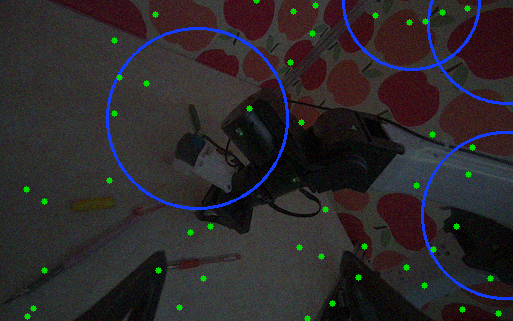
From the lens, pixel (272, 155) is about two hundred four millimetres away.
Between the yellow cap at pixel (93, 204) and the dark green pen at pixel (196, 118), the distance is two hundred fifty-two millimetres.
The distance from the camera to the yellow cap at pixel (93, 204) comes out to two hundred thirty-one millimetres.
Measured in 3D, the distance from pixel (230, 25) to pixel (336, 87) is four hundred eighty-eight millimetres.
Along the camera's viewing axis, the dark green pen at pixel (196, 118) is four hundred twenty-eight millimetres out.
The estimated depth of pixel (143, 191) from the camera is two hundred eighty-seven millimetres.
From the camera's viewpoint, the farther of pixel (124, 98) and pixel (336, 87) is pixel (336, 87).
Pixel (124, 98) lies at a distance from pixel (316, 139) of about three hundred fifty-seven millimetres.
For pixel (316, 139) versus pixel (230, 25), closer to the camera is pixel (316, 139).
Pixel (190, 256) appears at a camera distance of two hundred eighty-six millimetres.
